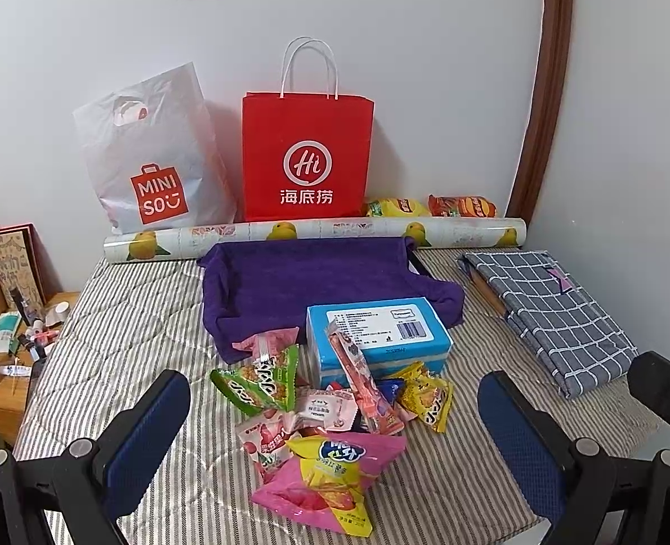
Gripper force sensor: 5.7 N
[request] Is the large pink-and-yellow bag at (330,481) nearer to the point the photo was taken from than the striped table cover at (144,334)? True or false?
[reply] true
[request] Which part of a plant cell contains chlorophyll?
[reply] The chloroplasts
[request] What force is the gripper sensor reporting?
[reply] The gripper force sensor reports 5.7 N.
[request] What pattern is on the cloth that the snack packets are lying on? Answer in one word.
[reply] Striped
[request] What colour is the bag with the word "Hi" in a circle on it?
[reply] The bag is red.
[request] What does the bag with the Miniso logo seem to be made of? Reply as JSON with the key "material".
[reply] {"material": "plastic"}
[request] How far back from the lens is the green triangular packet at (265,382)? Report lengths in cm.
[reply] 30.1 centimeters
